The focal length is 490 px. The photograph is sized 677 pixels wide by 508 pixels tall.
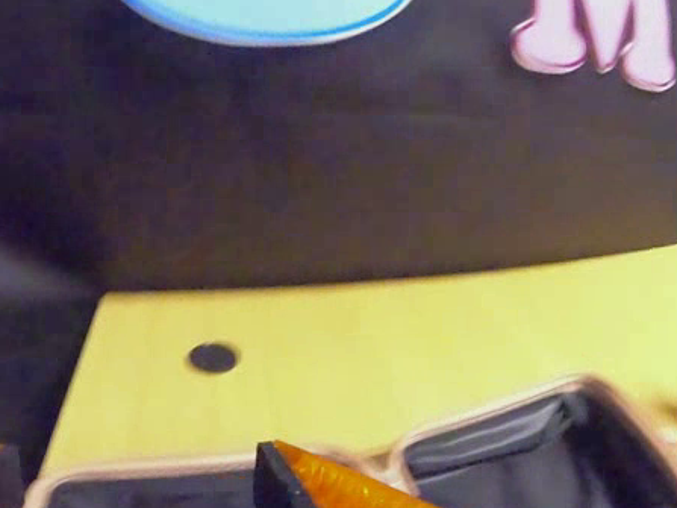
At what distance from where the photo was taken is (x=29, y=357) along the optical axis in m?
0.49

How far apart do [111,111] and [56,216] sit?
0.14 meters

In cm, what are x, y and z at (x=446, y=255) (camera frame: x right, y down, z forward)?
(13.1, 0.3, 58.0)

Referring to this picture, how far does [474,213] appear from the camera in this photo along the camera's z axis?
548mm

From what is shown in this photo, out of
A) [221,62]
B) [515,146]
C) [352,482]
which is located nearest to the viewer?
[352,482]

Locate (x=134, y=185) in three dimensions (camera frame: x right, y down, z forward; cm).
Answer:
(-18.5, -7.2, 41.7)

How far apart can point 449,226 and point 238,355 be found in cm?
28.0

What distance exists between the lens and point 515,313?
59.2 cm

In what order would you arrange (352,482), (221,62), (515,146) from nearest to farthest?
(352,482) < (221,62) < (515,146)

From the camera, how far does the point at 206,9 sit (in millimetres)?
316

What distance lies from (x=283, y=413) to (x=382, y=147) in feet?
0.97

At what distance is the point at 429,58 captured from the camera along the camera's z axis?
16.36 inches

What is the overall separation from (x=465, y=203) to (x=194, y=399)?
364 mm

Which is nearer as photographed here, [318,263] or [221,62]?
[221,62]

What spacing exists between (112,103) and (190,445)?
341 mm

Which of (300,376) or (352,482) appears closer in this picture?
(352,482)

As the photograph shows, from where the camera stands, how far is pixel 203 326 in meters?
0.52

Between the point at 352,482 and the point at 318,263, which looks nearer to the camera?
the point at 352,482

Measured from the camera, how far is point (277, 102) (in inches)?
15.89

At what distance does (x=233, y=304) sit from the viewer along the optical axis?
0.55 metres

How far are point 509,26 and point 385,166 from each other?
0.21 metres

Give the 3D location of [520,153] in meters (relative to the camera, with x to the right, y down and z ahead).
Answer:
(0.212, -0.117, 0.512)

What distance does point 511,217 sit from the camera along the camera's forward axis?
567 millimetres
